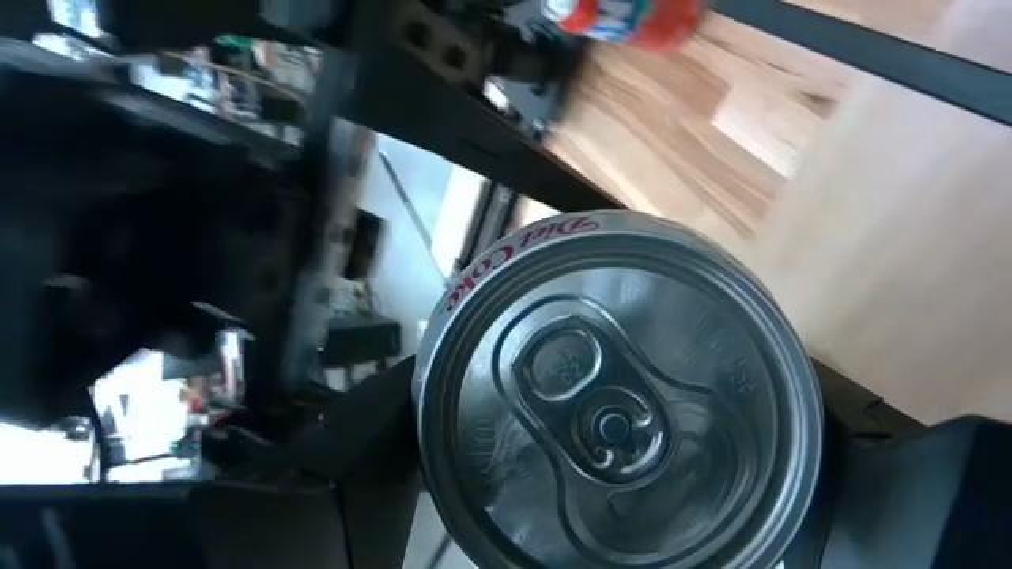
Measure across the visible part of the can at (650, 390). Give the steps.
Physical size ≈ 5.5 cm
Endpoints: (413, 390), (818, 390)
Size in the image = 818 − 413 = 405 px
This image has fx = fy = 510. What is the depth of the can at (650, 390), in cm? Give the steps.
Depth = focal length × physical size / size in the image = 510 × 5.5 / 405 = 6.9 cm
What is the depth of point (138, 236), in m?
0.115
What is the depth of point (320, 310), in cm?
15.5
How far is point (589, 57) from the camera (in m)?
0.541
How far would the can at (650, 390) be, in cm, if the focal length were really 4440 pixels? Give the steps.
Depth = focal length × physical size / size in the image = 4440 × 5.5 / 405 = 60.3 cm
